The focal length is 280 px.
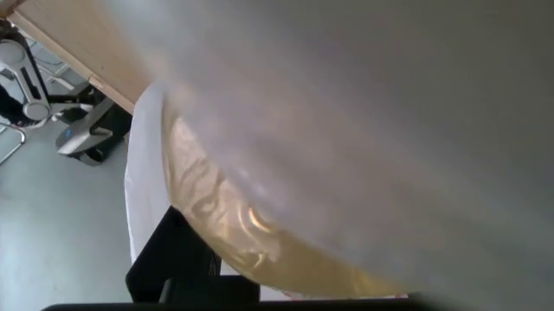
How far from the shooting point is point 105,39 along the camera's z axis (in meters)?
0.48

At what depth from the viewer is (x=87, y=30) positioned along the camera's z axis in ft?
1.53

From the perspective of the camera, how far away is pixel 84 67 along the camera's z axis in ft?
1.62

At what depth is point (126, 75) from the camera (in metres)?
0.54

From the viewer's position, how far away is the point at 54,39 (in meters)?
0.45

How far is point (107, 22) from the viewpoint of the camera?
475 millimetres

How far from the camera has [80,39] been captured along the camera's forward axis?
46.6 cm
